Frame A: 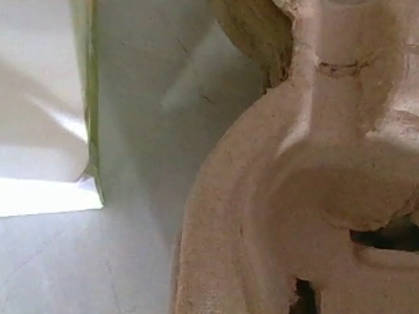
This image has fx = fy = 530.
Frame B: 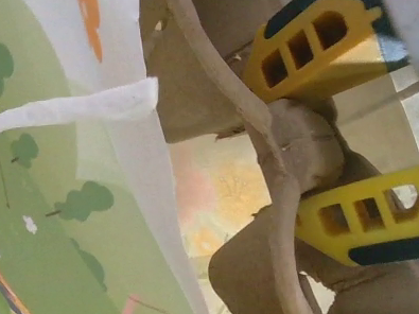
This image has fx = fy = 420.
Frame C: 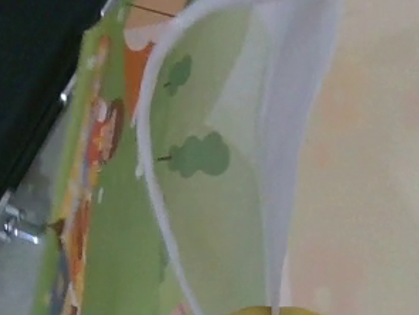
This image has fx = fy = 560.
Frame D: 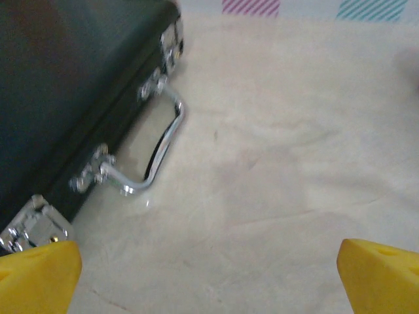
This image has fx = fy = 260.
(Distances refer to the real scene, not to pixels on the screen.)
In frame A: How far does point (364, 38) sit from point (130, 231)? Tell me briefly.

Straight line: 3.6 in.

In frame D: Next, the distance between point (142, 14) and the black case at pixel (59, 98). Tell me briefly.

I'd say 4.8 in.

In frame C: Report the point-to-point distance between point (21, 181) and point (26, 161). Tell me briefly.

Roughly 1.3 in in a straight line.

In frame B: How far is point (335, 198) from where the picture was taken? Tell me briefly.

5.3 in or so.

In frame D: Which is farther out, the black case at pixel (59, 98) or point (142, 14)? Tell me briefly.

Point (142, 14) is farther.

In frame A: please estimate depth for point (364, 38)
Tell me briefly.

Estimated at 3.9 in.

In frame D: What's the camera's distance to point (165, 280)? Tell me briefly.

The depth is 5.8 in.

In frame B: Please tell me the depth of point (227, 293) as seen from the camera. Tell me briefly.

5.5 in, roughly.

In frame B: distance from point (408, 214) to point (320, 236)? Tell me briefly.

About 1.1 in.

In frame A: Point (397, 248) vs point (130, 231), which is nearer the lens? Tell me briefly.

The closer one is point (397, 248).

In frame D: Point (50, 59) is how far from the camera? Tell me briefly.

Roughly 7.2 in.

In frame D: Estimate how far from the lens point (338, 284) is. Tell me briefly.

Estimated at 5.7 in.

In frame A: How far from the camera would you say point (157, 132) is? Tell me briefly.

The depth is 6.6 in.

